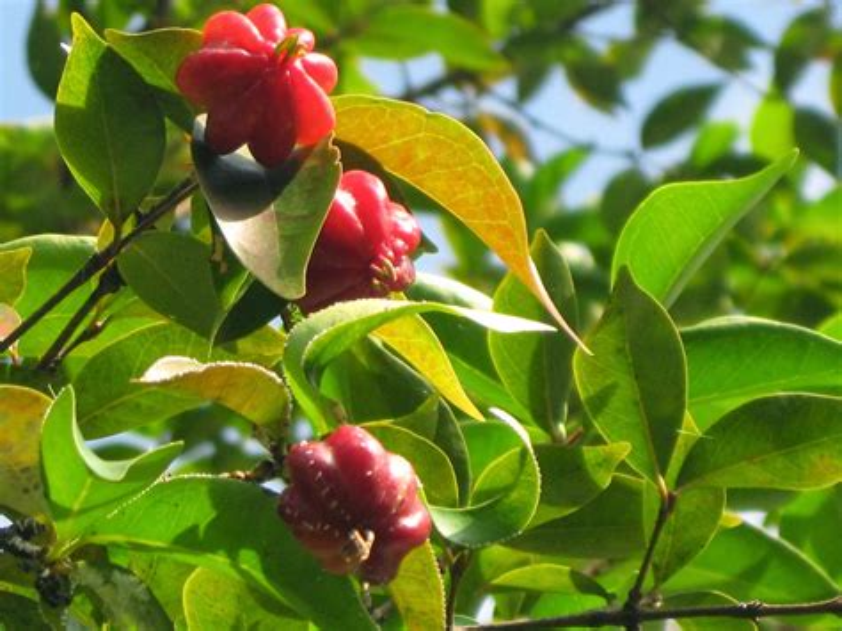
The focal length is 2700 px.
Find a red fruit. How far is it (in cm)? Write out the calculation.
Pixel: (354, 503)
Edges: (302, 443), (400, 560)
Span in the image = sqrt((400 - 302)**2 + (560 - 443)**2) = 153 px
True span ~ 2.4 cm
Distance = focal length * true span / span in the image = 2700 * 2.4 / 153 = 42.4 cm
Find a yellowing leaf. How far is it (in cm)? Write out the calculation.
Pixel: (446, 175)
Edges: (338, 96), (579, 342)
Span in the image = sqrt((579 - 338)**2 + (342 - 96)**2) = 344 px
True span ~ 5.9 cm
Distance = focal length * true span / span in the image = 2700 * 5.9 / 344 = 46.3 cm
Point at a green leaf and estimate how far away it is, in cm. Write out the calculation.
Pixel: (356, 327)
Edges: (285, 367), (548, 327)
Span in the image = sqrt((548 - 285)**2 + (367 - 327)**2) = 266 px
True span ~ 4.4 cm
Distance = focal length * true span / span in the image = 2700 * 4.4 / 266 = 44.7 cm
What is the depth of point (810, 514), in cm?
59.8
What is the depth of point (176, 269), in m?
0.47
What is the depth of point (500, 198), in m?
0.46
